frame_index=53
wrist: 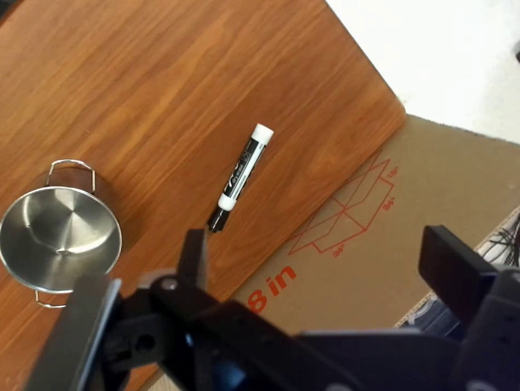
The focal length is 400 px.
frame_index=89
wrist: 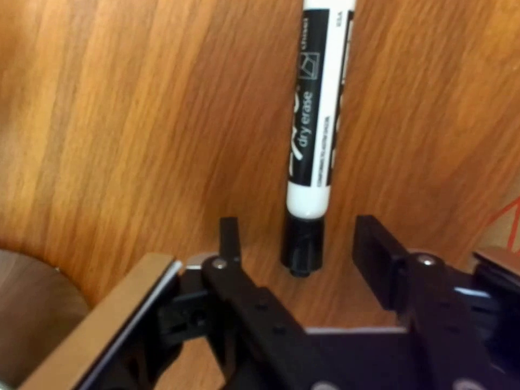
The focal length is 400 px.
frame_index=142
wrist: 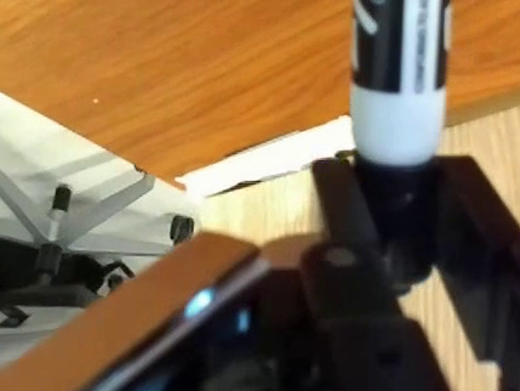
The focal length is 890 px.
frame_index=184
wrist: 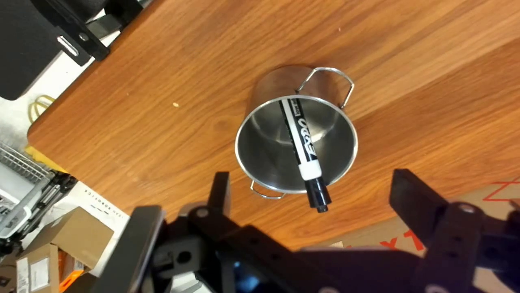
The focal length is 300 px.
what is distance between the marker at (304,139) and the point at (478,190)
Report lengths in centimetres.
22.2
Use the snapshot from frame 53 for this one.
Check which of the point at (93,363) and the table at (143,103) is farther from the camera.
table at (143,103)
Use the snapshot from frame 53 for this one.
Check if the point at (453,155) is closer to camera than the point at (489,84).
Yes.
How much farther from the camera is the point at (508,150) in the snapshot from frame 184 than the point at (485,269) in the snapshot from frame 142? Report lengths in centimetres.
16.0
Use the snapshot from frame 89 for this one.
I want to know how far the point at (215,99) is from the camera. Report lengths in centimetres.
15.4
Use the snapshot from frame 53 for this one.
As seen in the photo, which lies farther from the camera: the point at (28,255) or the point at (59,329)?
point at (28,255)
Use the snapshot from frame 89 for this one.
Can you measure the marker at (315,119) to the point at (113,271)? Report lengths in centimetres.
10.8
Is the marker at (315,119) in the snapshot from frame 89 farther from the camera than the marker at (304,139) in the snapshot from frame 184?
No.
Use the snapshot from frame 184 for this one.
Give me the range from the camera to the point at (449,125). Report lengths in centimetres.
28.2
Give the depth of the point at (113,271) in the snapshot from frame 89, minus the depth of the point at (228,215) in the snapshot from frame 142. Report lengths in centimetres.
-30.1
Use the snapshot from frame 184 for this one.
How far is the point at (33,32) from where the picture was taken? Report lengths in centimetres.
28.8
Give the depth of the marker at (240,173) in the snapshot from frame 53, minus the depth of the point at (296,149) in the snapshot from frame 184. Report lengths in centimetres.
15.1
